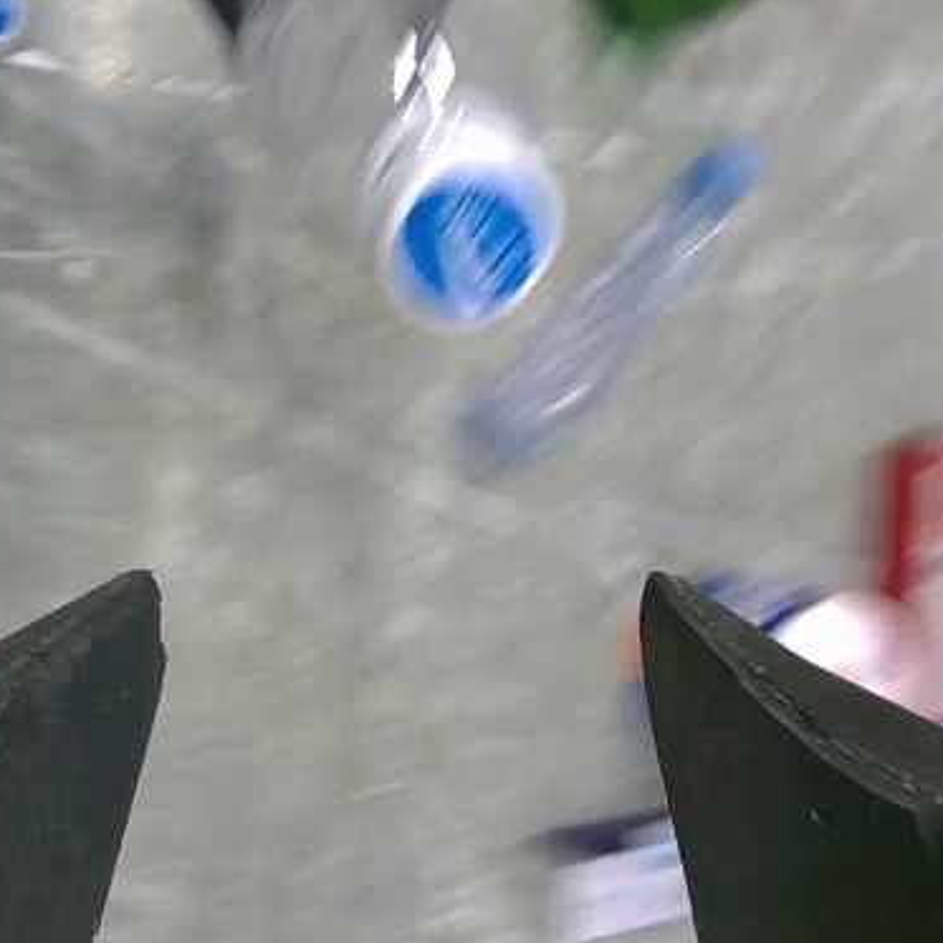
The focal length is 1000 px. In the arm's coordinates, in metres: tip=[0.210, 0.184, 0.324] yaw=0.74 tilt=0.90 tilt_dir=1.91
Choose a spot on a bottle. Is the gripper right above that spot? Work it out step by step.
Bottle: pixel (575, 355)
Going straight down, the gripper lands at: (109, 473)
Offset right in the image: about 0.247 m
Offset up in the image: about 0.057 m
Image right, in the arm's axes = (cos(yaw), sin(yaw)) = (cos(0.74), sin(0.74)) = (0.738, 0.674)
Image up, in the arm's axes = (-sin(yaw), cos(yaw)) = (-0.674, 0.738)
Move = offset right * image right + offset up * image up = 0.247 * (0.738, 0.674) + 0.057 * (-0.674, 0.738) = (0.144, 0.209) m
Target = tip + move = (0.210, 0.184) + (0.144, 0.209) = (0.354, 0.393) m
Distance to move = sqrt(0.144^2 + 0.209^2) = 0.254 m
Lined up (within 0.02 m)? 0.254 >= 0.02, so no
